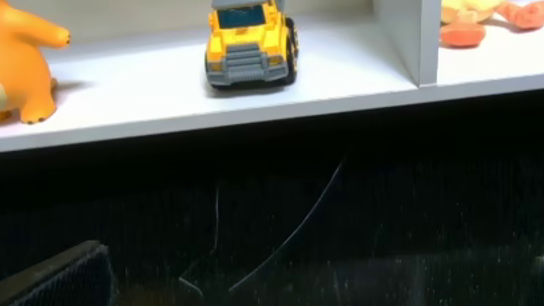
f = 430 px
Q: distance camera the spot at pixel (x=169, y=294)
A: 29.6 centimeters
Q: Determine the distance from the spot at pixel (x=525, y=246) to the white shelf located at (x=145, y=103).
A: 28.4 centimeters
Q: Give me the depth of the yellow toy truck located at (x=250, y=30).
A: 29.2 centimeters
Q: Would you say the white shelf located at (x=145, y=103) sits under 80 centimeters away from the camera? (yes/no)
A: yes
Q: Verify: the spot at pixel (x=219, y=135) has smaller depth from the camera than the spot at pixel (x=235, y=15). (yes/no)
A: no
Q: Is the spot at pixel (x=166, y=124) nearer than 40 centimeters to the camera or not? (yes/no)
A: yes
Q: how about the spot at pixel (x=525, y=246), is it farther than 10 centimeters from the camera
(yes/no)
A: yes
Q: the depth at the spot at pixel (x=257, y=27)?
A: 29.3 centimeters
